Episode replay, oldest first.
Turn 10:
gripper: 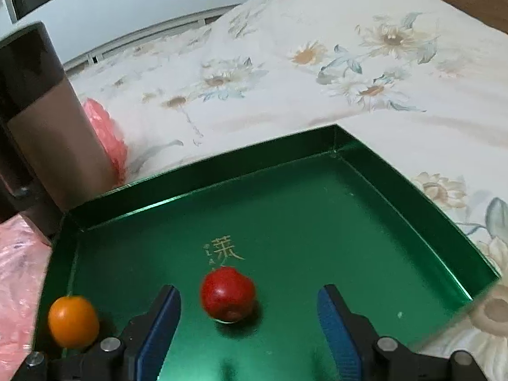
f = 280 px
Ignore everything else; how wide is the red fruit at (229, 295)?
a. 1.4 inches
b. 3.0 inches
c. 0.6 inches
a. 1.4 inches
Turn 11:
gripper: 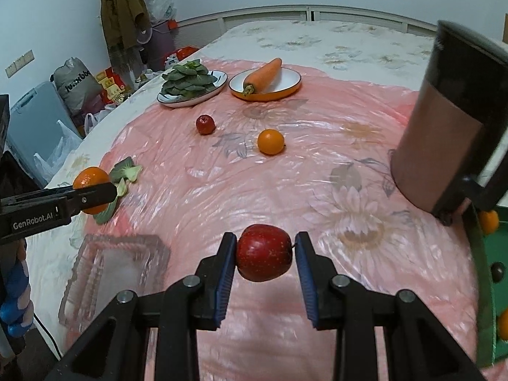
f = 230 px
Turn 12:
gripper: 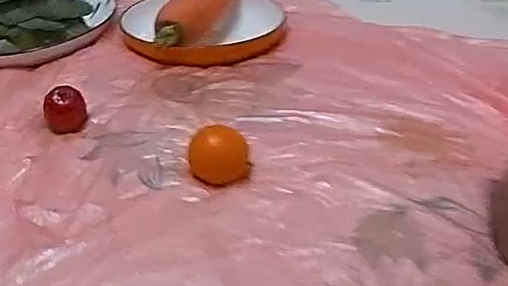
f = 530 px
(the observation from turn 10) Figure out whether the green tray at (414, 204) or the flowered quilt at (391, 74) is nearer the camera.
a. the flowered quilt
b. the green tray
b. the green tray
